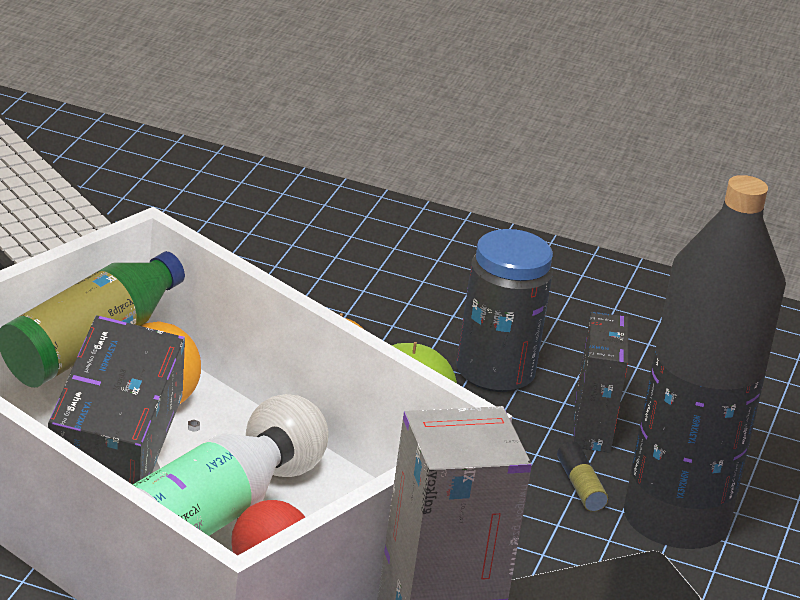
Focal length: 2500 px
Q1. For the log: distance between the ball at pixel (298, 428) and the jar at pixel (505, 310)?
(A) 0.10 meters (B) 0.15 meters (C) 0.24 meters (D) 0.06 meters
A1. (C) 0.24 meters

Q2. the depth at the ball at pixel (298, 428)?
(A) 1.98 meters (B) 3.17 meters (C) 5.08 meters (D) 1.23 meters
A2. (A) 1.98 meters

Q3. Need to know the nearer one: the bottle at pixel (75, 310) or point (288, 223).
(A) point (288, 223) (B) the bottle at pixel (75, 310)
A3. (B) the bottle at pixel (75, 310)

Q4. How big is the depth gap between point (229, 6) and the box at pixel (122, 396)?
(A) 2.35 meters (B) 5.10 meters
A4. (A) 2.35 meters

